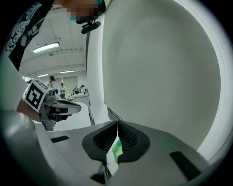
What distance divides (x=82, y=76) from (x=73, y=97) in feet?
14.628

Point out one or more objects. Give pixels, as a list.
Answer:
- cleaner bottle (117,148)

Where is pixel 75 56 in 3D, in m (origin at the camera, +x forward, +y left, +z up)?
(2.401, 2.429, 2.149)

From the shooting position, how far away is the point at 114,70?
1.148ft

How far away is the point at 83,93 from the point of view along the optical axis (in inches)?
66.36

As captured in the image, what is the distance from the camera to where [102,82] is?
67.9 cm

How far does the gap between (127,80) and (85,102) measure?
1777 millimetres

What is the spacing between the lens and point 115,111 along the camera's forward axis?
426mm

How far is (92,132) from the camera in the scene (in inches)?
2.38

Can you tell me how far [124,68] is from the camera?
0.816 ft

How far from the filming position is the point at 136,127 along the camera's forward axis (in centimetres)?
7.5

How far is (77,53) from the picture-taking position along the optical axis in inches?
83.96

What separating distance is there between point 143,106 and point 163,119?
7.9cm

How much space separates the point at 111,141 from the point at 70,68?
17.581 feet

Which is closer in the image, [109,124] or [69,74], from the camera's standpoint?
[109,124]

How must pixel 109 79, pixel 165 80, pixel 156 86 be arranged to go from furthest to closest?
pixel 109 79 → pixel 156 86 → pixel 165 80

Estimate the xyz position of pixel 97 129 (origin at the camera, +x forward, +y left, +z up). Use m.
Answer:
(0.068, 0.029, -0.053)

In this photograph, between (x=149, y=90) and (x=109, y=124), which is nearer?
(x=109, y=124)
